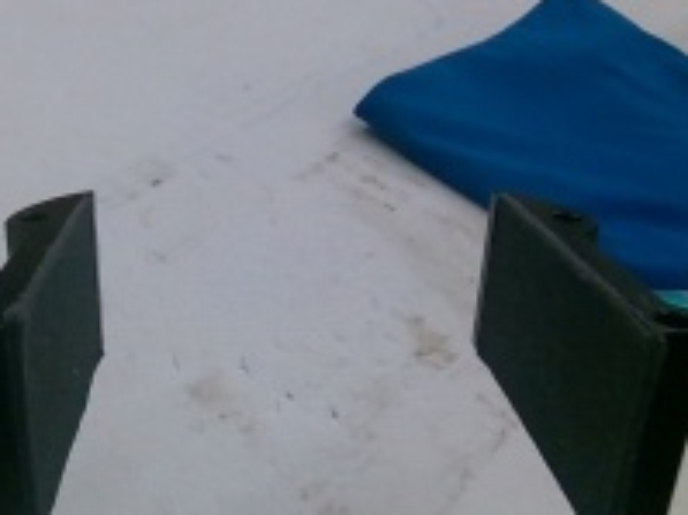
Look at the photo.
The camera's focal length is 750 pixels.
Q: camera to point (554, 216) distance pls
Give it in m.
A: 0.105 m
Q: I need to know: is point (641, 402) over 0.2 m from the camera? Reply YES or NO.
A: NO
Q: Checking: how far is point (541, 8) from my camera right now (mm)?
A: 415 mm
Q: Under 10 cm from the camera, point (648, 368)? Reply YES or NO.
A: YES
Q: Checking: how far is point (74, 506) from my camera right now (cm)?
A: 18.6 cm
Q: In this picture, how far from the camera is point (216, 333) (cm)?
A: 23.8 cm
